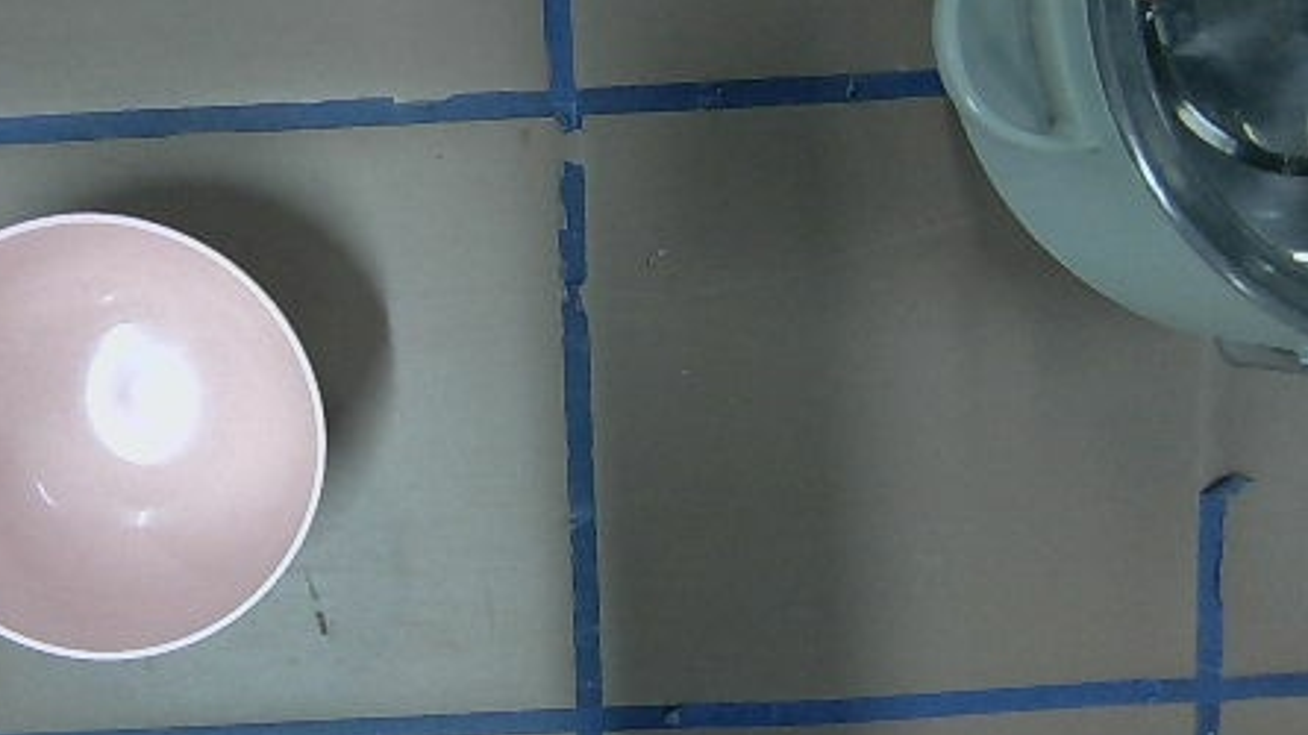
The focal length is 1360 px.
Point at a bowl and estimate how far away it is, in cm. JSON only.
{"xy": [101, 424], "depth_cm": 50.5}
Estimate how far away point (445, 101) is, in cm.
49.2
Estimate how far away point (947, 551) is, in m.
0.516
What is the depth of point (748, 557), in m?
0.516
